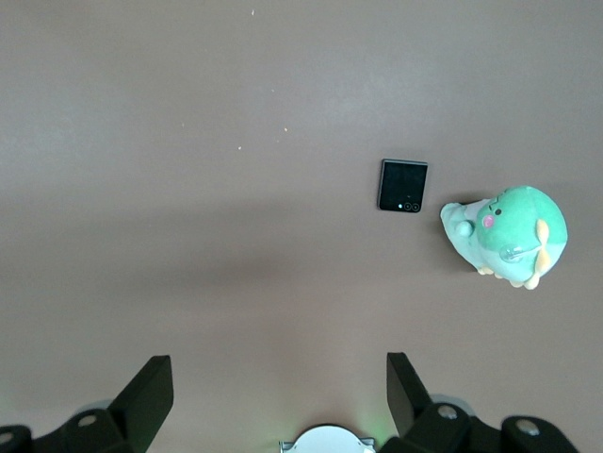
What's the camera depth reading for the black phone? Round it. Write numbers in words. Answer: Fifty-nine centimetres
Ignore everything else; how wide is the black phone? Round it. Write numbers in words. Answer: Seven centimetres
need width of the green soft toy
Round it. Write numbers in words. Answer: Sixteen centimetres
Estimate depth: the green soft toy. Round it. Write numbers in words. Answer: Forty-five centimetres
